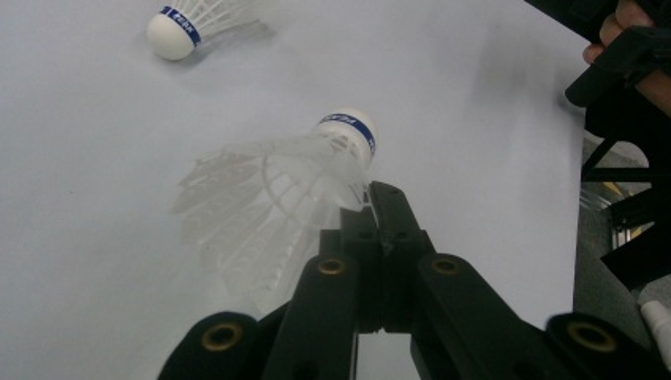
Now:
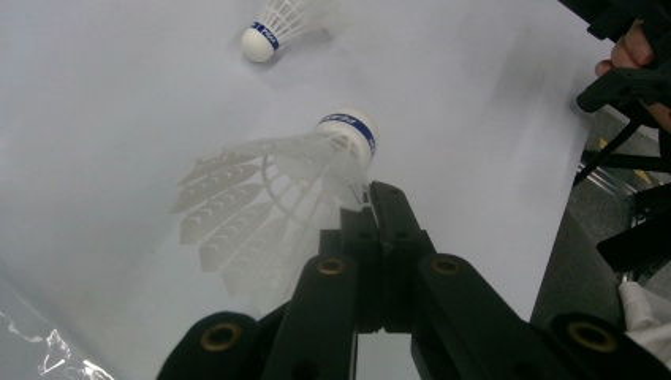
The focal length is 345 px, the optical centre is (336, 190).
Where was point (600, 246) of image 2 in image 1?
[604, 259]
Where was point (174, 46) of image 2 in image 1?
[53, 43]
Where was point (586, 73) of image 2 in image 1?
[566, 70]
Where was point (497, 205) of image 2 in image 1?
[500, 221]
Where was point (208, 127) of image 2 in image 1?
[97, 144]
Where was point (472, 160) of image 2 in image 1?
[460, 168]
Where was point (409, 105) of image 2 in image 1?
[375, 107]
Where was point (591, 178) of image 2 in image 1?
hidden
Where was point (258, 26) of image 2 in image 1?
[170, 10]
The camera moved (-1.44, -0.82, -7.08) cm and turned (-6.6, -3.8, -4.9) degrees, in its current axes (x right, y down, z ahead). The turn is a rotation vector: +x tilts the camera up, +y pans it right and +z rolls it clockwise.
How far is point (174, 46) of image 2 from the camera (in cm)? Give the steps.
In image 1: (53, 43)
Lens distortion: small
Without the rotation = (53, 43) rotated by (6.6, 3.8, 4.9) degrees = (89, -21)
Shift in x = 89 - 174 = -85 px
Pixels from centre = 89 - 336 = -247 px
Depth = (focal length * move right - pixels from centre * move ahead) / shift = (345 * (-1.44) - (-247) * (-7.08)) / (-85) = (-496.8 - 1748.76) / (-85) = -2245.56 / (-85) = 26.4 cm
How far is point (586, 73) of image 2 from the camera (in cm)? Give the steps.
In image 1: (566, 70)
Lens distortion: small
Without the rotation = (566, 70) rotated by (6.6, 3.8, 4.9) degrees = (625, 39)
Shift in x = 625 - 586 = 39 px
Pixels from centre = 625 - 336 = 289 px
Depth = (focal length * move right - pixels from centre * move ahead) / shift = (345 * (-1.44) - 289 * (-7.08)) / 39 = (-496.8 - (-2046.12)) / 39 = 1549.32 / 39 = 39.7 cm
